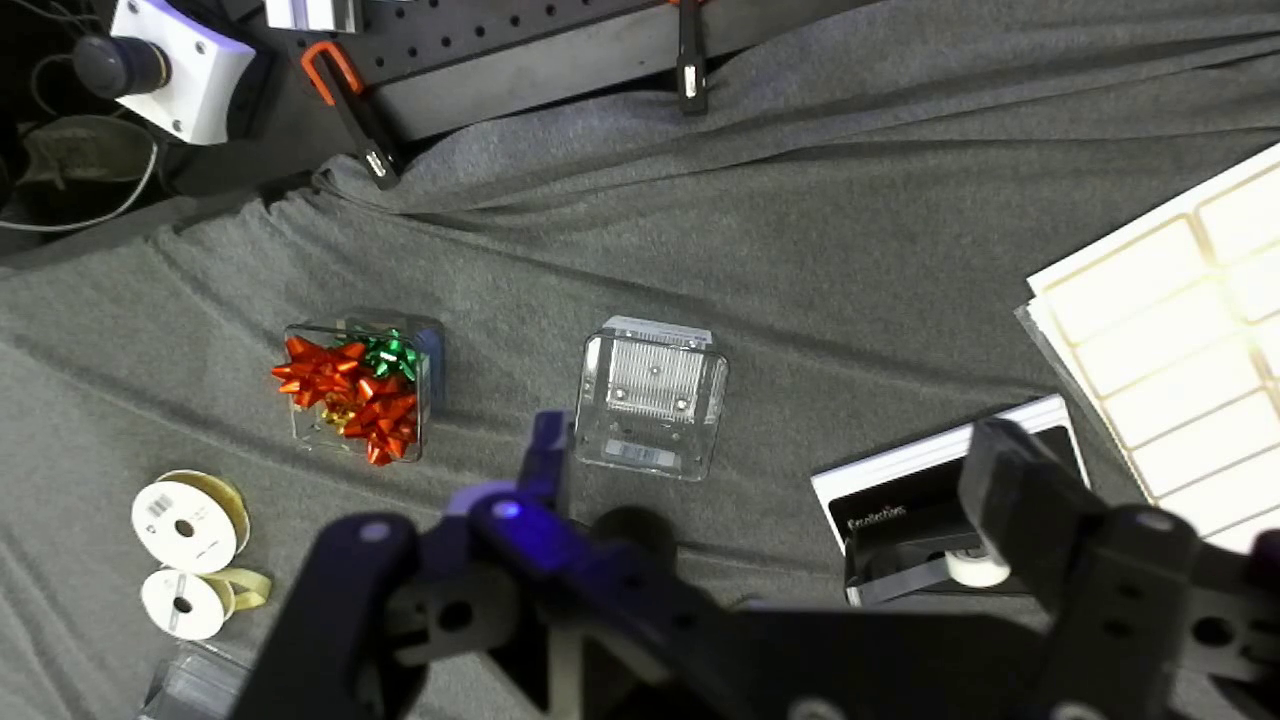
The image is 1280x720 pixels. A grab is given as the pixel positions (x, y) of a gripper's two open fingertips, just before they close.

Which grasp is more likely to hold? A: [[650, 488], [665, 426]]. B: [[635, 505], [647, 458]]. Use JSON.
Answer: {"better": "A", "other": "finger_hits_object"}

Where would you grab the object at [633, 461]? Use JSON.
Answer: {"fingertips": [[645, 475], [655, 433]]}

